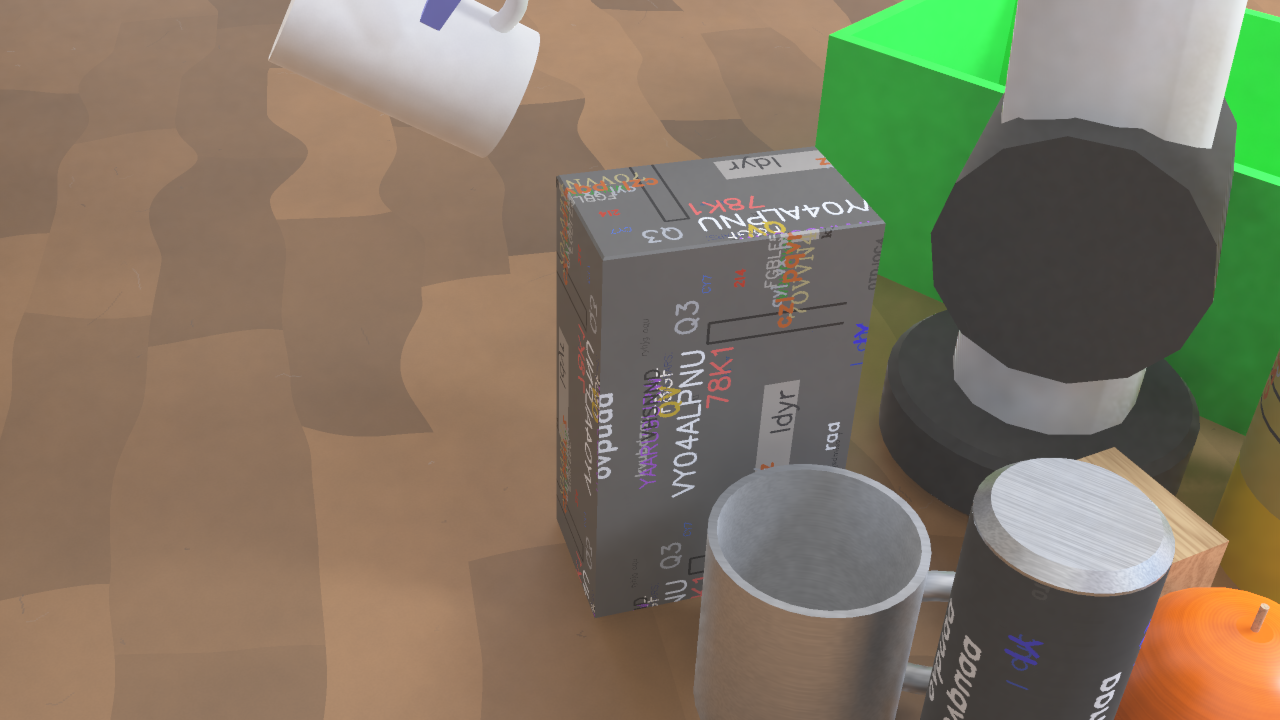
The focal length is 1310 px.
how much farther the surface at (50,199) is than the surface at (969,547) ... 38.1 cm
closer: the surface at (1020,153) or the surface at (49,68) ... the surface at (1020,153)
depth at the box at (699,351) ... 43.6 cm
